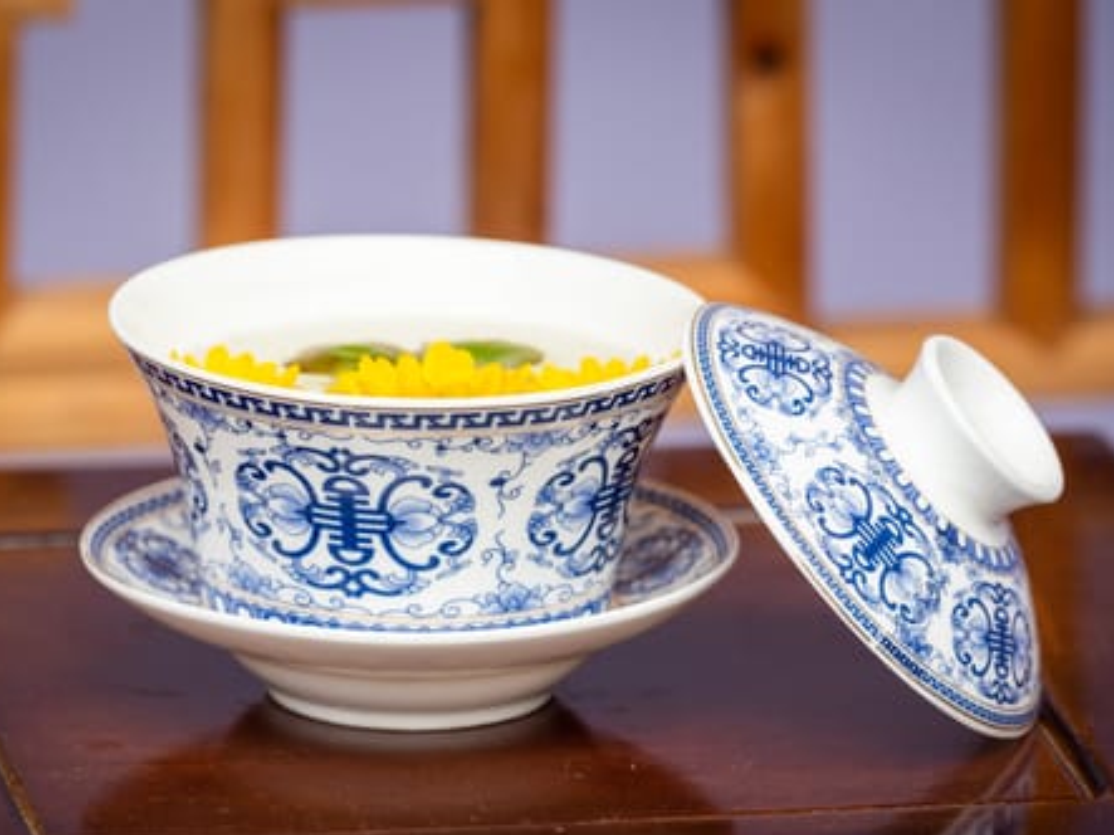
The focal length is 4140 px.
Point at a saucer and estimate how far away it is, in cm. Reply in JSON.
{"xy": [403, 660], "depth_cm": 70.1}
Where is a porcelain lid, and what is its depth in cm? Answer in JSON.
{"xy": [891, 496], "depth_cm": 71.2}
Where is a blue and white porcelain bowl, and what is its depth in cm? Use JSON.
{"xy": [408, 458], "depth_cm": 69.4}
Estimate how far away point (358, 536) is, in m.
0.70
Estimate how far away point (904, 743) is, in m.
0.72
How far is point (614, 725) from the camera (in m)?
0.73
